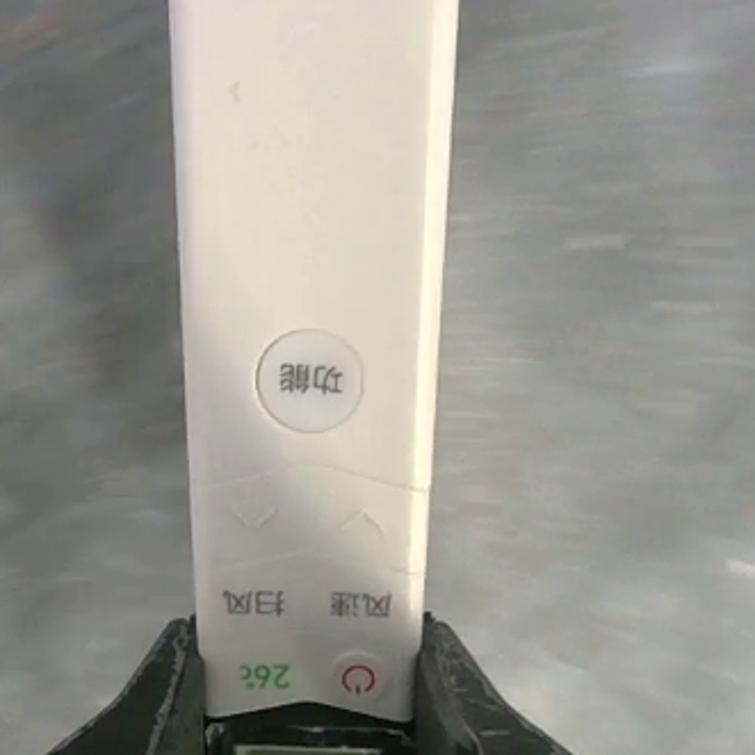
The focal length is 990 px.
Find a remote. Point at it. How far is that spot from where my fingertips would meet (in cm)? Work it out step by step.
Where the fingertips would meet: at (315, 648), depth: about 14.9 cm
Remote: at (311, 51), depth: about 9.8 cm
Ahead = object depth - fingertip depth = 9.8 - 14.9 = -5.1 cm
Right of the fingertips: about 0.0 cm
Down from the fingertips: about -6.6 cm
Distance = sqrt(ahead^2 + right^2 + down^2) = sqrt((-5.1)^2 + 0.0^2 + (-6.6)^2) = 8.3 cm
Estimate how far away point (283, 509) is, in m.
0.12
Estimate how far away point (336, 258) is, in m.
0.10
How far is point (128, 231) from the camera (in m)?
0.18
